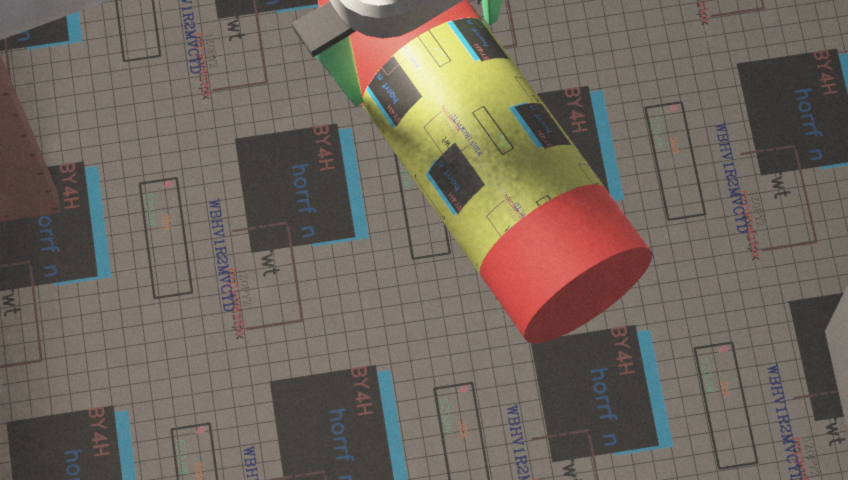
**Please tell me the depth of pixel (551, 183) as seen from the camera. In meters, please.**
1.20

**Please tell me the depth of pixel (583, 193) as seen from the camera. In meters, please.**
1.20

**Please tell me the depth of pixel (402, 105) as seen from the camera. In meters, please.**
1.23

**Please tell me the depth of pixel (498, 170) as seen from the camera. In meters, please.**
1.20

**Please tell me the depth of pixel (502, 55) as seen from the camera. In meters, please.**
1.24

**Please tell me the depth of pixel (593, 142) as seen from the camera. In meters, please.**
2.40

